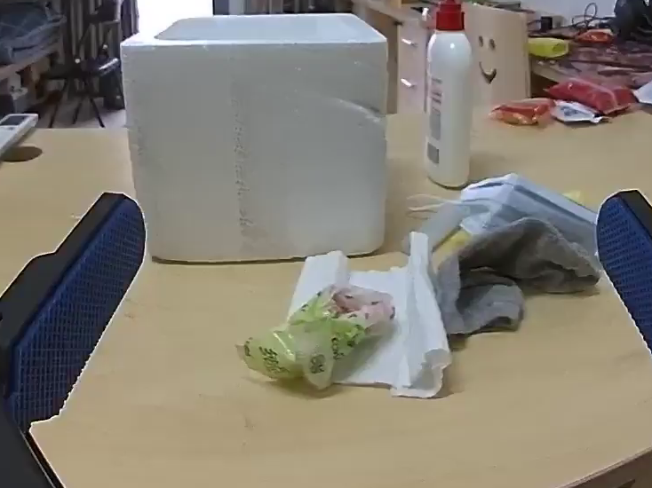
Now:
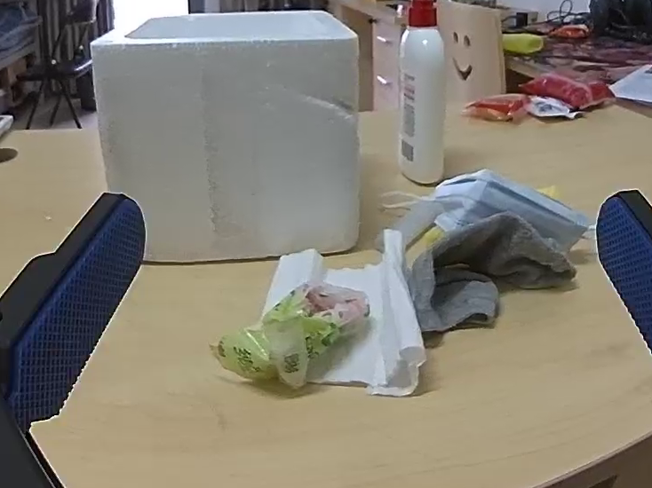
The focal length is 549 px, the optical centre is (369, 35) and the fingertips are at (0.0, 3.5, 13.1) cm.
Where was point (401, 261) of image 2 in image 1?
[427, 263]
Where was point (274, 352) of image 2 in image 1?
[300, 353]
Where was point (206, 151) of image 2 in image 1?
[235, 153]
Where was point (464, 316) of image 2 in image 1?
[488, 319]
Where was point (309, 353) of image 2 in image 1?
[335, 354]
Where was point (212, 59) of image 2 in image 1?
[240, 60]
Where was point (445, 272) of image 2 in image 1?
[471, 275]
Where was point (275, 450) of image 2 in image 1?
[300, 450]
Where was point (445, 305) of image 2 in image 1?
[470, 308]
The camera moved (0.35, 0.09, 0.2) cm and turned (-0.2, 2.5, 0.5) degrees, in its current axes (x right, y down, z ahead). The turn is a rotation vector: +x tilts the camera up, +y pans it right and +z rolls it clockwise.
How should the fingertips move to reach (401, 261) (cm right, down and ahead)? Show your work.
Match in image 1: (427, 263)
Lens distortion: too large to triangulate
Depth by eye ≈ 30.7 cm
Right of the camera ≈ 1.9 cm
Down from the camera ≈ 13.4 cm
From the fingertips = (right, down, depth) − fingertips = (1.9, 13.4, 30.7) − (0.0, 3.5, 13.1) = (1.9, 9.9, 17.6) cm
Is that point where the fingertips would close? no
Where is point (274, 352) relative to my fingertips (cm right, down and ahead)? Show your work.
Match in image 1: (300, 353)
Lens distortion: too large to triangulate
Depth by eye ≈ 22.6 cm
Right of the camera ≈ -4.5 cm
Down from the camera ≈ 15.0 cm
From the fingertips = (right, down, depth) − fingertips = (-4.5, 15.0, 22.6) − (0.0, 3.5, 13.1) = (-4.5, 11.5, 9.5) cm
Is that point where the fingertips would close? no
